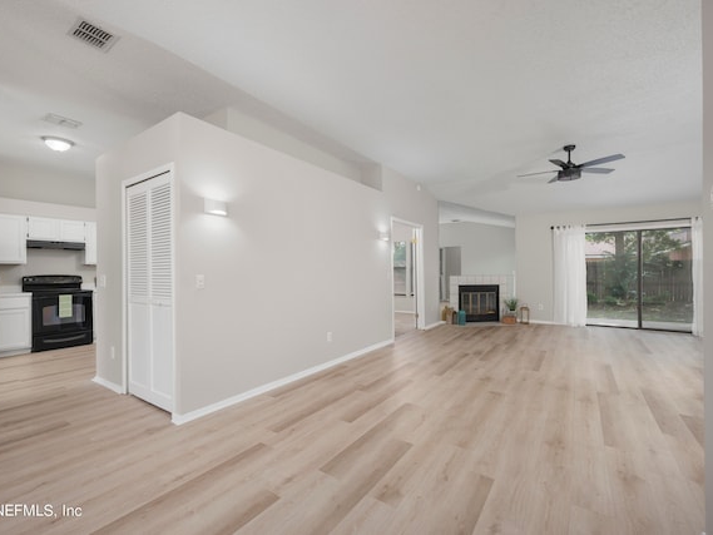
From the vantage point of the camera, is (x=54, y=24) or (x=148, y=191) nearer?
(x=54, y=24)

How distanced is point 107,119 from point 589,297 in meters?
9.66

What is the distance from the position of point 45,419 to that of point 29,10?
9.98 feet

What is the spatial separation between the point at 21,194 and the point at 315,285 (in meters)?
5.22

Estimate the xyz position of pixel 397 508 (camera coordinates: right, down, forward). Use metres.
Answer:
(0.21, 1.23, 1.69)

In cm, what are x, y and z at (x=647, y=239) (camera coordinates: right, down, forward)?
(625, -60, 734)

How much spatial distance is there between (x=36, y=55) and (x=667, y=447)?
552cm

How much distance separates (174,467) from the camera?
200 cm

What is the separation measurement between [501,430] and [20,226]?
23.1 ft

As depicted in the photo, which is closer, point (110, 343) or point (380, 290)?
point (110, 343)

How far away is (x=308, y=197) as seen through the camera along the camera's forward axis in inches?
156

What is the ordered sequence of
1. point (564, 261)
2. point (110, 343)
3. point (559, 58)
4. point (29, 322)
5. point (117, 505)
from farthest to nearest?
point (564, 261) → point (29, 322) → point (110, 343) → point (559, 58) → point (117, 505)

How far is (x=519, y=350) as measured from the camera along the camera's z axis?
5.30m

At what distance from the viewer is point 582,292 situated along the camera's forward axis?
773 centimetres

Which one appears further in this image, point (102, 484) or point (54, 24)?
point (54, 24)

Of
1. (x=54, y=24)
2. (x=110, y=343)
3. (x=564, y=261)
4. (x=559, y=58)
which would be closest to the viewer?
(x=54, y=24)

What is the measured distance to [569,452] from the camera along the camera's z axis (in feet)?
7.36

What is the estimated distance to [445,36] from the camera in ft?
7.99

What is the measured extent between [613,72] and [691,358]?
4.32m

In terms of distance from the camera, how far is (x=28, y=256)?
5191 millimetres

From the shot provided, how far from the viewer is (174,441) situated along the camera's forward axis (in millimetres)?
2312

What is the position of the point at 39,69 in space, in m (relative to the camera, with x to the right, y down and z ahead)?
(-2.71, -1.69, 2.69)

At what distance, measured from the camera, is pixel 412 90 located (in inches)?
125
